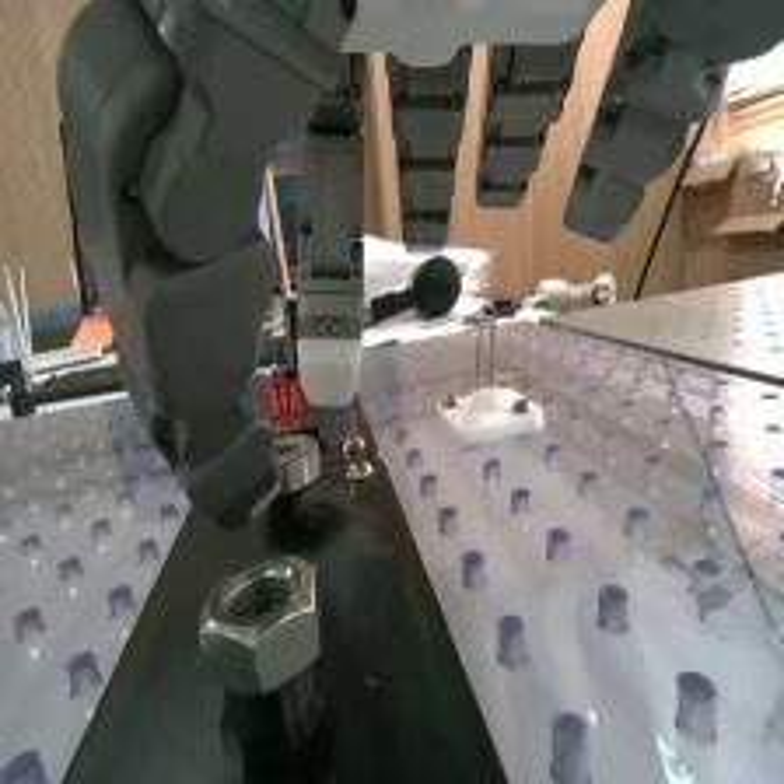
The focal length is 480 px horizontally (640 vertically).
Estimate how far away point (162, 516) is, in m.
0.180
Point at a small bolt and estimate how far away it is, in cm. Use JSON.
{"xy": [358, 460], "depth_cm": 17.7}
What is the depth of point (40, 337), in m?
2.143
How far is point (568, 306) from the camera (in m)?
2.599
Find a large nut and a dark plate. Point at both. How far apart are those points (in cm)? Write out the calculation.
Large nut: at (264, 624), depth ≈ 7.3 cm
Dark plate: at (376, 656), depth ≈ 9.1 cm
Gap in the image plane ≈ 2.0 cm
Depth gap = 9.1 - 7.3 = 1.8 cm
Straight-line distance = √(gap in the image plane² + depth gap²) = √(2.0² + 1.8²) = 2.7 cm
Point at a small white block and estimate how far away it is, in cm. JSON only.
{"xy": [491, 414], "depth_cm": 20.6}
